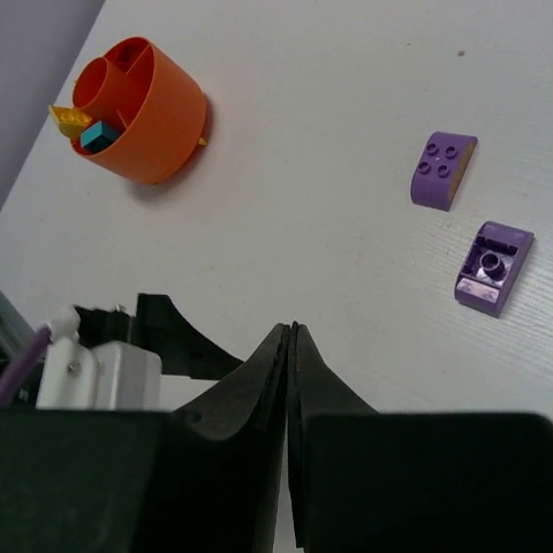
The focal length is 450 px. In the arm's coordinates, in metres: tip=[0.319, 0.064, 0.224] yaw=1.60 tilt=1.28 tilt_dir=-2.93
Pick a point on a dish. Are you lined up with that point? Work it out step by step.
Dish: pixel (166, 115)
Where the gripper would land if it went straight down: (453, 394)
Offset right in the picture ~ -0.256 m
Offset up in the picture ~ 0.297 m
Picture right, in the arm's axes = (cos(yaw), sin(yaw)) = (cos(1.60), sin(1.60)) = (-0.029, 1.000)
Picture up, in the arm's axes = (-sin(yaw), cos(yaw)) = (-1.000, -0.029)
Move = offset right * picture right + offset up * picture up = -0.256 * (-0.029, 1.000) + 0.297 * (-1.000, -0.029) = (-0.290, -0.265) m
Target = tip + move = (0.319, 0.064) + (-0.290, -0.265) = (0.029, -0.201) m
Distance to move = sqrt((-0.290)**2 + (-0.265)**2) = 0.393 m
Lined up (within 0.02 m)? 0.393 >= 0.02, so no
